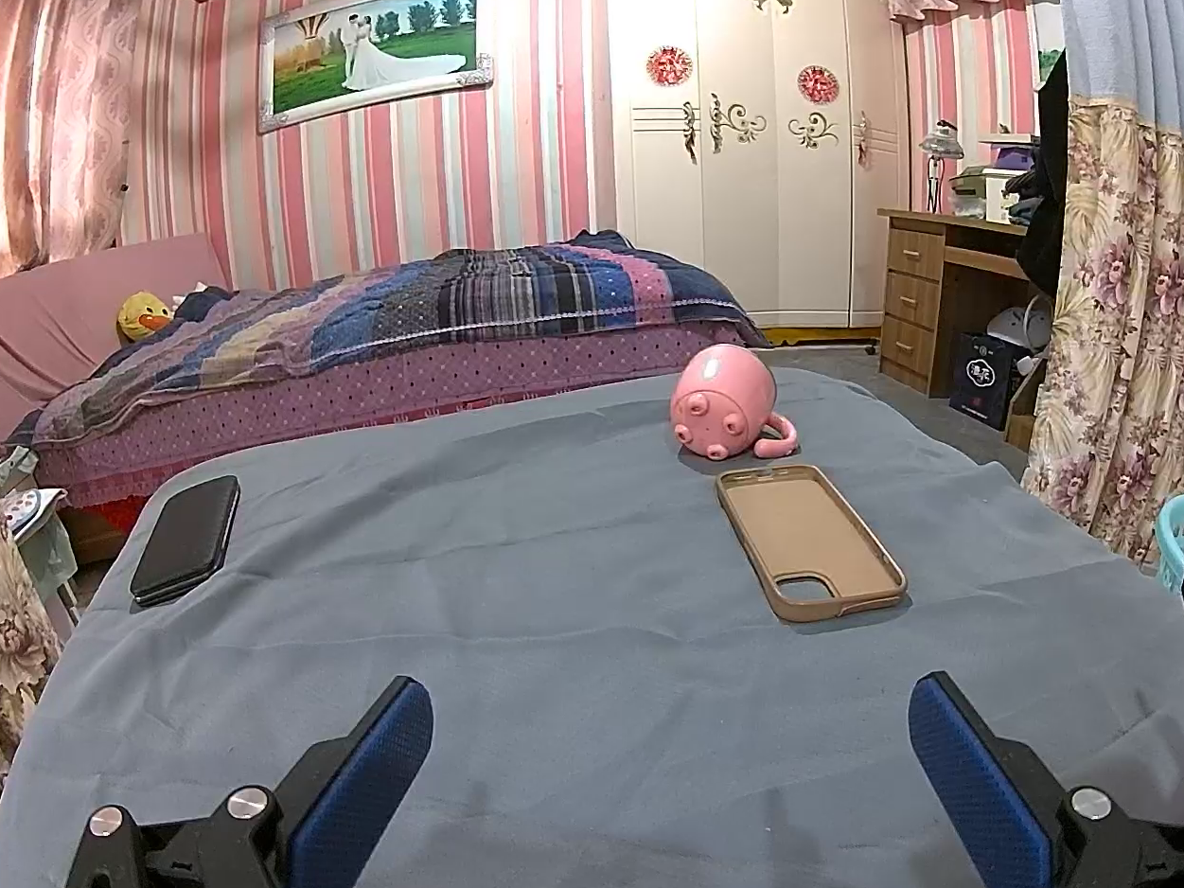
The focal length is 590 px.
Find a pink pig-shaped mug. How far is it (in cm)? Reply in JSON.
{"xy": [727, 392], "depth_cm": 42.1}
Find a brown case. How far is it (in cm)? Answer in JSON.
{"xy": [796, 528], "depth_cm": 34.8}
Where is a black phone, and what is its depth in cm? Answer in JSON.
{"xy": [185, 550], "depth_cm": 31.6}
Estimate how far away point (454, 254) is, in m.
2.627
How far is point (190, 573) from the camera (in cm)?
29.6
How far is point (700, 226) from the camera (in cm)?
247.9
